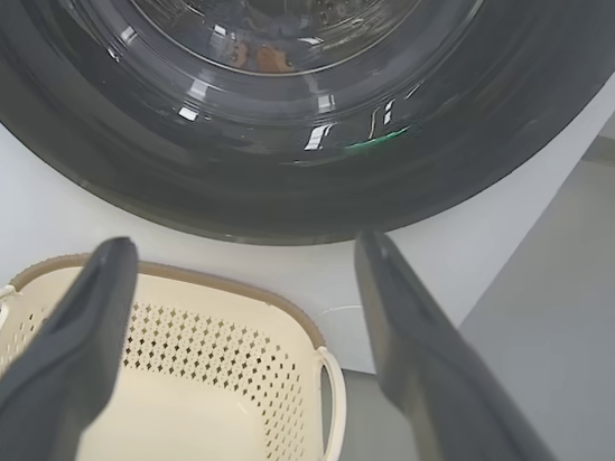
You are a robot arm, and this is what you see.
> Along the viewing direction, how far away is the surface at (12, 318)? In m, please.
0.443 m.
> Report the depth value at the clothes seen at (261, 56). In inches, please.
15.8 in.
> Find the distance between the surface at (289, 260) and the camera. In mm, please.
515 mm.
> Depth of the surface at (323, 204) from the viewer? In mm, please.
419 mm.
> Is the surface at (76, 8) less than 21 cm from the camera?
No.
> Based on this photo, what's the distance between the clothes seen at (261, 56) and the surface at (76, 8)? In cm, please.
13.7 cm.
